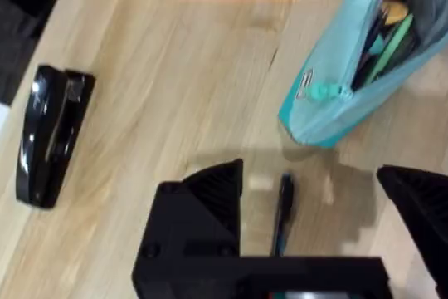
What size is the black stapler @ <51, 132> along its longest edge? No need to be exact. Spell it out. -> Seventeen centimetres
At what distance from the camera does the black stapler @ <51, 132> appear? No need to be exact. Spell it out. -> Thirty-six centimetres
